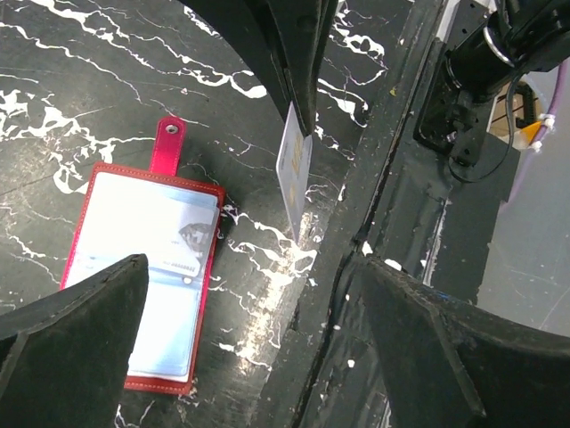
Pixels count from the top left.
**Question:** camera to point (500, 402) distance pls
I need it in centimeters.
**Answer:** 7 centimeters

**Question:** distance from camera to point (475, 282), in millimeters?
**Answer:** 363 millimeters

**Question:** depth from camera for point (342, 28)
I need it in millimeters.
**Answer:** 399 millimeters

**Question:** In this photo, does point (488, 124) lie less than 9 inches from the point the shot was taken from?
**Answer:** no

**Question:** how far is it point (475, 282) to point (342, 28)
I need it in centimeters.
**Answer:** 28 centimeters

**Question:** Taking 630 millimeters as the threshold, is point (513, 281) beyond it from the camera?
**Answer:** no

